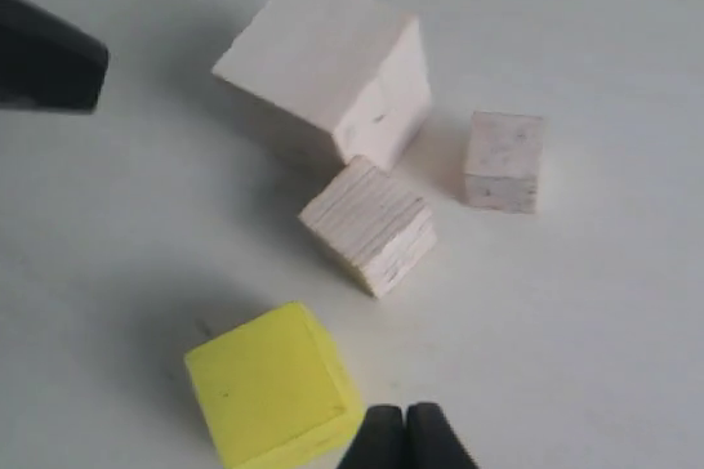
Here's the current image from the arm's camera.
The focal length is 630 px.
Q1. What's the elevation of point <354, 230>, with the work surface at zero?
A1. 5.0 centimeters

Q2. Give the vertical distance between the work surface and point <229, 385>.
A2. 6.0 centimeters

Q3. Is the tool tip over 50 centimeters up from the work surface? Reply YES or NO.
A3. NO

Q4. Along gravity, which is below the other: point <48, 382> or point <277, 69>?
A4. point <48, 382>

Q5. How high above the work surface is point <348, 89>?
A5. 8.0 centimeters

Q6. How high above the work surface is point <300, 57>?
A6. 8.0 centimeters

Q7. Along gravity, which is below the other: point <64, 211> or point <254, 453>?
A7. point <64, 211>

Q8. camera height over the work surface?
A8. 33.6 centimeters

